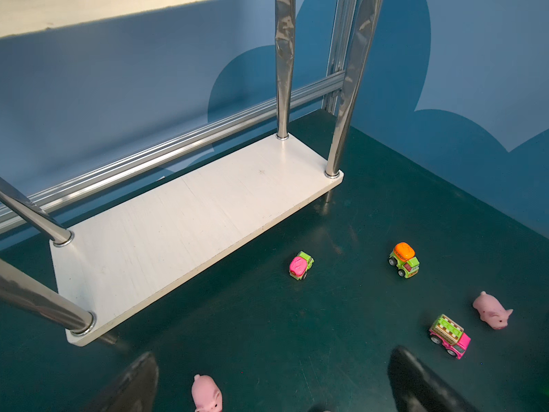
Estimate the real-world distance between the spot at pixel (434, 258) and the spot at pixel (298, 126). (in centimeters)

46.6 cm

Say the depth of the spot at pixel (427, 42). (in centimeters)

53.0 cm

Estimate the camera's range to the spot at pixel (504, 75). (in centimeters)

46.5 cm

how far is it the spot at pixel (437, 391) to the spot at pixel (427, 42)
(in centimeters)

65.8 cm

quick check: the spot at pixel (437, 391) or the spot at pixel (492, 69) closer to cam?

The spot at pixel (437, 391)

What's the as-the-crow-flies distance from the spot at pixel (492, 69) to the spot at pixel (95, 83)? (in centimeters)

72.4 cm

I'm checking: the spot at pixel (298, 126) further than 200 cm from the camera?

No

What's the camera depth reading for the spot at pixel (434, 258)? (in centimeters)

42.6 cm

